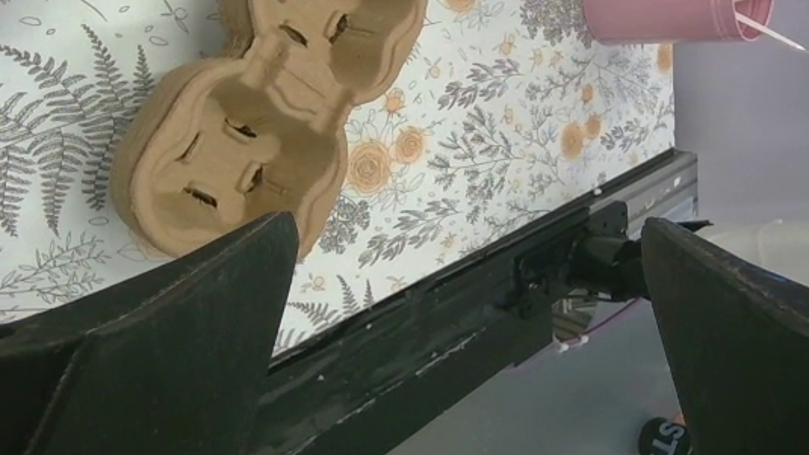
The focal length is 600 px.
Question: Looking at the image, how far left or right of the fingertips is the brown pulp cup tray @ column 236, row 139, in millimetres? Reply in plain English.
Answer: Should be 135mm to the left.

Question: What forward advance puts the fingertips level with the brown pulp cup tray @ column 236, row 139, in millimetres? Reply in plain English.
Answer: 142mm along the approach axis.

